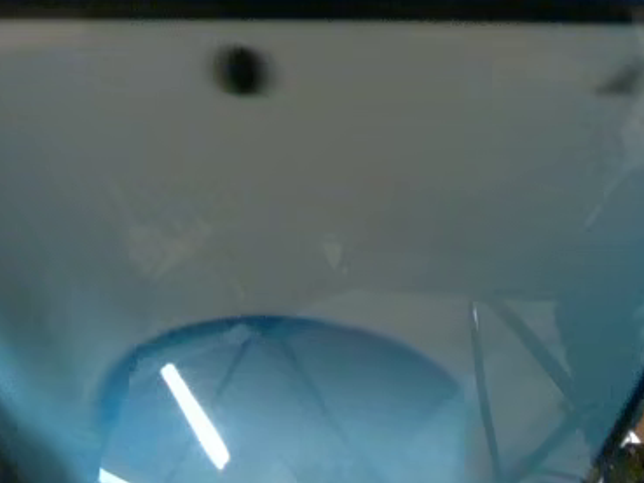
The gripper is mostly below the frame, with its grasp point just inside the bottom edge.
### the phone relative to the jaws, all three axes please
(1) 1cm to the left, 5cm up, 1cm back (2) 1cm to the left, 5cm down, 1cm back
(1) 1cm to the left, 5cm up, 1cm back

